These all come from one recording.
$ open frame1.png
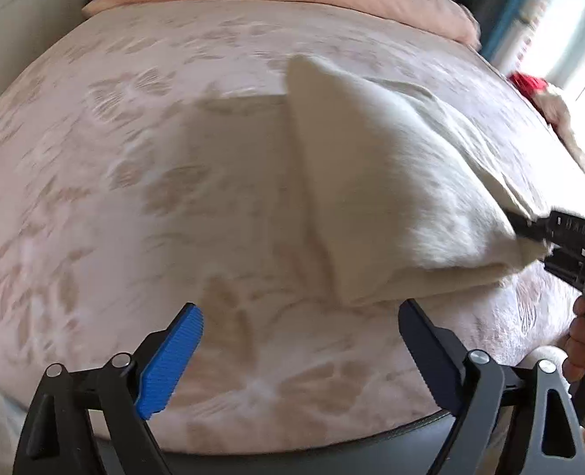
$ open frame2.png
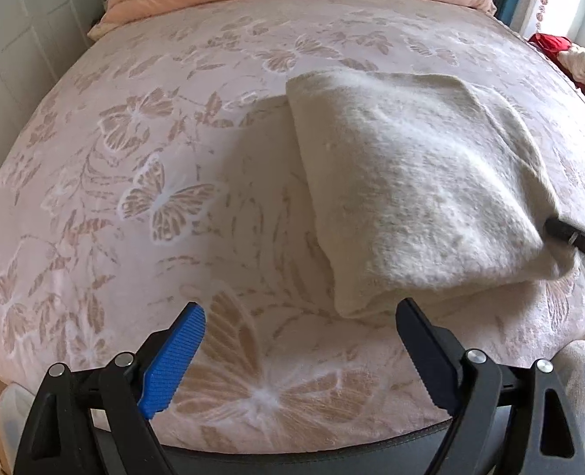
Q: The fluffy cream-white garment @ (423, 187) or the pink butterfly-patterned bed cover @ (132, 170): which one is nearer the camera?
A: the fluffy cream-white garment
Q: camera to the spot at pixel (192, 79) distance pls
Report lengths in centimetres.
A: 34.9 cm
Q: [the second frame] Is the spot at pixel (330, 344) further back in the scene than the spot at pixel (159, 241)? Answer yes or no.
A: no
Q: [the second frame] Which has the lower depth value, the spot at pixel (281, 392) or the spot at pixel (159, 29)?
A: the spot at pixel (281, 392)
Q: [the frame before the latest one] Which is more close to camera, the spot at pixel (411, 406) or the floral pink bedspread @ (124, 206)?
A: the spot at pixel (411, 406)
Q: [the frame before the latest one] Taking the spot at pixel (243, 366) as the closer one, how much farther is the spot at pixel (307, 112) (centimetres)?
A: 8.4 cm
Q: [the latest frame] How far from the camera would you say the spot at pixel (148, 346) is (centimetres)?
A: 8.1 cm
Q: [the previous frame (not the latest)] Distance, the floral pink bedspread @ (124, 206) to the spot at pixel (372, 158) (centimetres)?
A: 21.0 cm
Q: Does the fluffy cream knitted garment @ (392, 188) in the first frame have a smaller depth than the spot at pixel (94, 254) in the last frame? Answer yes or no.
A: yes
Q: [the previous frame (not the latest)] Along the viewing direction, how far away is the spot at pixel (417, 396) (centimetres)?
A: 17.1 cm
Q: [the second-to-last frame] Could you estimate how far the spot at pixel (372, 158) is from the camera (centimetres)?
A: 19.1 cm
